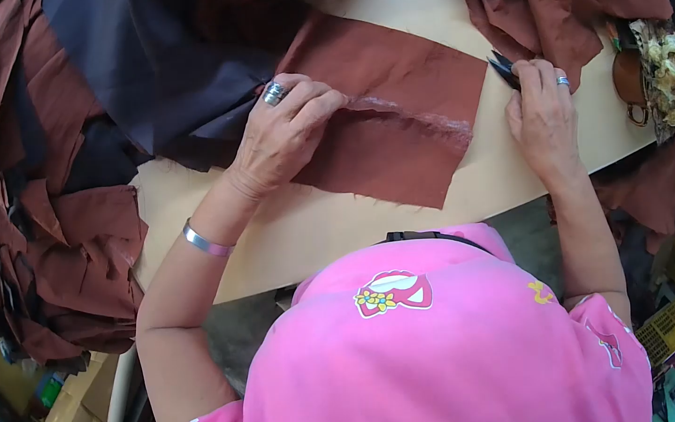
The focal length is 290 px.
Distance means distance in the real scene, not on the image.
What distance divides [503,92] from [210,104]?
0.28 m

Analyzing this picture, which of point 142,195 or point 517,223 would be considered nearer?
point 142,195

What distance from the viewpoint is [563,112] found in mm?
181

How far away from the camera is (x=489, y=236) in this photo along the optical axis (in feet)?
0.99

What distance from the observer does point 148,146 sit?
218 mm

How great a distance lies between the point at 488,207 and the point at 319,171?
19.4 cm

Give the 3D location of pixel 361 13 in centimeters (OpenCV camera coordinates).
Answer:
(1.8, -17.9, 21.7)

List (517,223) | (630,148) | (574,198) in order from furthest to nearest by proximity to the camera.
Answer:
(517,223) > (630,148) > (574,198)

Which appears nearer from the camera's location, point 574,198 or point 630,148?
point 574,198

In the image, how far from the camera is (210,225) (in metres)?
0.24

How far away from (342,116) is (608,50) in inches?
13.87

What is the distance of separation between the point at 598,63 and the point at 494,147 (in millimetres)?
195

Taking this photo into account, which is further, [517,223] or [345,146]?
[517,223]

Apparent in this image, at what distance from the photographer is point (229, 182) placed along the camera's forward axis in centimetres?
24.4

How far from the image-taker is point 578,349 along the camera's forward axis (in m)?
0.13

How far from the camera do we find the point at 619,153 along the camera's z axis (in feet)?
0.82

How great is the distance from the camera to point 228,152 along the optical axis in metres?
0.25

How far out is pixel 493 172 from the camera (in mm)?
276

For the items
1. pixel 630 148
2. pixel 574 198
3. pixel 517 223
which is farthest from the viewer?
pixel 517 223

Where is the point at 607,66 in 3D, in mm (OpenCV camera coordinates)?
(331, -181, 200)

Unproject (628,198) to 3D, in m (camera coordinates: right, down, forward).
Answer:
(0.575, -0.019, 0.348)

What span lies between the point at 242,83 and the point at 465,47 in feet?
0.69

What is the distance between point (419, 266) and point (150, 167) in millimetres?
320
